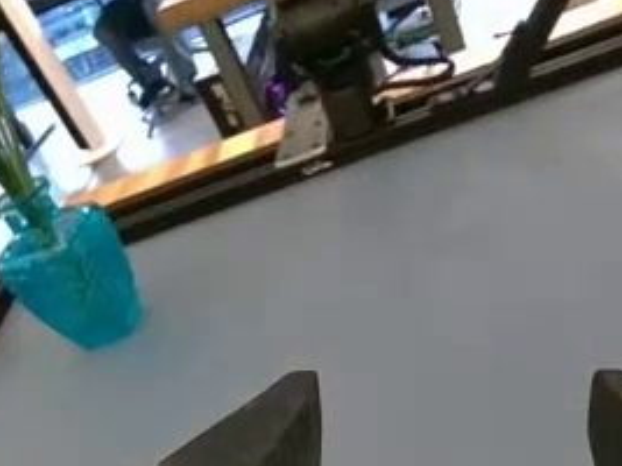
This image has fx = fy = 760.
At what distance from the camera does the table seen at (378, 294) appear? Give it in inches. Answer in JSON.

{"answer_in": 19.6}

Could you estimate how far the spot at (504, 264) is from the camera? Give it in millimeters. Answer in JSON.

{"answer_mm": 468}

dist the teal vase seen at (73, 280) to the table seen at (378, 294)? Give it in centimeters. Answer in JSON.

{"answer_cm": 22.4}

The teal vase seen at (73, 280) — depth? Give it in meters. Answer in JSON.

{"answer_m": 0.561}

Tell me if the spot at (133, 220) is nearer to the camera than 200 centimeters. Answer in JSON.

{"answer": true}

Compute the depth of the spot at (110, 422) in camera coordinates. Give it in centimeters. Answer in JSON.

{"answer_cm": 50.3}

